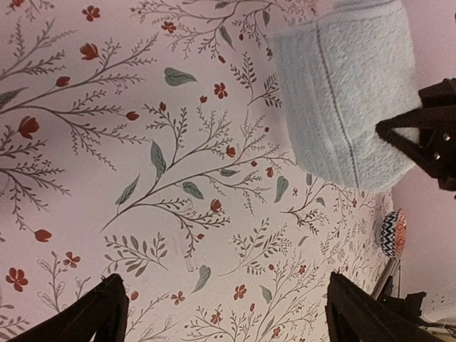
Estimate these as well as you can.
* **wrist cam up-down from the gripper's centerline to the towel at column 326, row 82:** 7 cm up
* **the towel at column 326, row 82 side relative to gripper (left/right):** right
